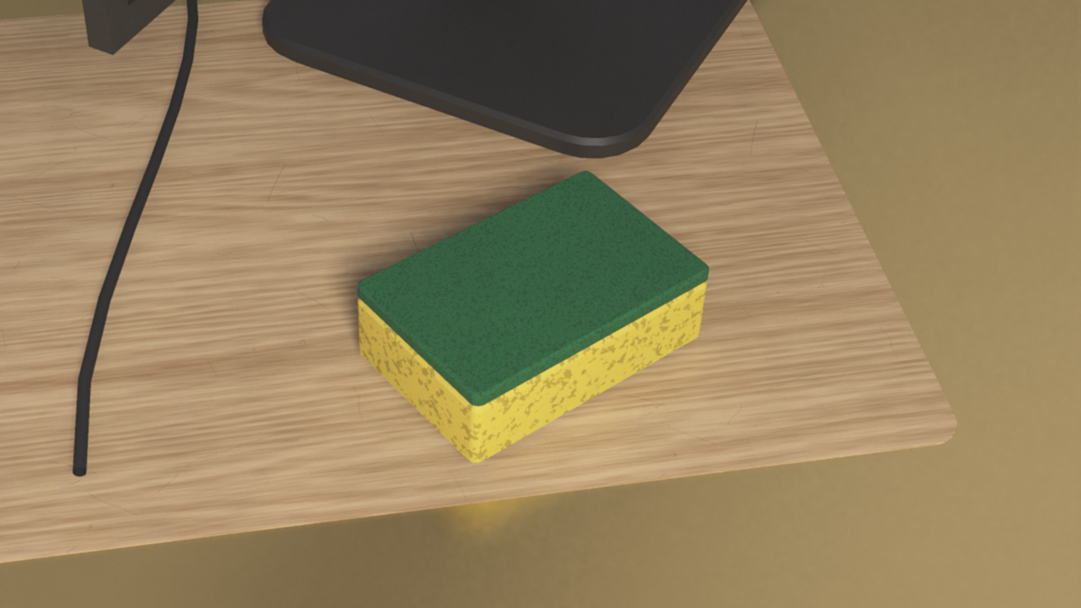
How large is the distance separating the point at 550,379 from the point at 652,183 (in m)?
0.14

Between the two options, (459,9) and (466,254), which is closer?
(466,254)

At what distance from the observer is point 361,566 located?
22.07 inches

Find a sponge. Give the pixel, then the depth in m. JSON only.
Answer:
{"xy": [530, 313], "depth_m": 0.596}

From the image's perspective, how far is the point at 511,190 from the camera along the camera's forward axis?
2.268 ft

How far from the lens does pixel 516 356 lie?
1.907 ft

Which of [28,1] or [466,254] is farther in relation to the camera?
[28,1]

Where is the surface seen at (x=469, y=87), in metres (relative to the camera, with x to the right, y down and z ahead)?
(-0.028, -0.084, 0.719)

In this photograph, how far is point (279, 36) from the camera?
2.421ft

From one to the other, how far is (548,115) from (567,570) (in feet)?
0.69

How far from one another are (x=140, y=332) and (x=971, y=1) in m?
0.39

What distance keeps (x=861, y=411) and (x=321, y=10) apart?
11.19 inches

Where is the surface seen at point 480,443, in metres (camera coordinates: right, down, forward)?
(-0.019, 0.044, 0.584)

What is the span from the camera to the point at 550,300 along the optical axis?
601 mm

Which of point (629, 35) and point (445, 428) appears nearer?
point (445, 428)

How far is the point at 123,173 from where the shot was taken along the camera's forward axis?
0.69 meters

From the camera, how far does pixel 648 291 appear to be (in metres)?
0.61

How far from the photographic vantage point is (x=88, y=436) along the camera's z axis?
59.0 cm
